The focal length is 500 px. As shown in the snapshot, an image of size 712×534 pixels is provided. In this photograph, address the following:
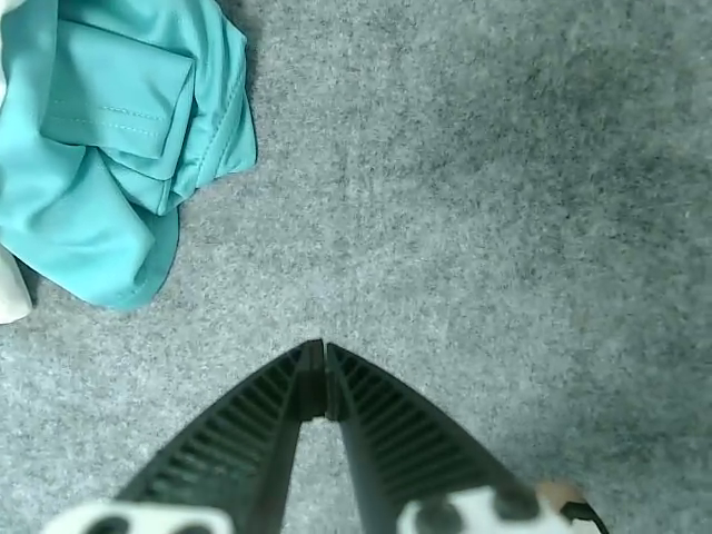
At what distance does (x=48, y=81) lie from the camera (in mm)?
180

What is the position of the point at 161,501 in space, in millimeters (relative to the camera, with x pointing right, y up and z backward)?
(-30, -36, -79)

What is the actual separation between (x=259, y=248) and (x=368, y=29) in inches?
4.31

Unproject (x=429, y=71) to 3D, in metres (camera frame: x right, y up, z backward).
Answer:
(0.033, 0.085, -0.219)

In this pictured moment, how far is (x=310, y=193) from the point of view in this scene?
23.3 centimetres

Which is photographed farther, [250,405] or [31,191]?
[31,191]

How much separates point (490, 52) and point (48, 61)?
172 mm

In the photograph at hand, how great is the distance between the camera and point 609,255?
8.87 inches

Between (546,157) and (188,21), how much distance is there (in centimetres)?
15.8

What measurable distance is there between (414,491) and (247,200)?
18.0 cm

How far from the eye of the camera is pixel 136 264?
0.718 feet

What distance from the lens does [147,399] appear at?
0.261 m

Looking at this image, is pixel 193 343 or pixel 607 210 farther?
pixel 193 343

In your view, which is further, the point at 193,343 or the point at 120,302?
the point at 193,343

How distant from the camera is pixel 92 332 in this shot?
0.257m

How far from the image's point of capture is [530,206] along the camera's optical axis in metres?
0.225

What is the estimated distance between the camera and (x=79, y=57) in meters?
0.190
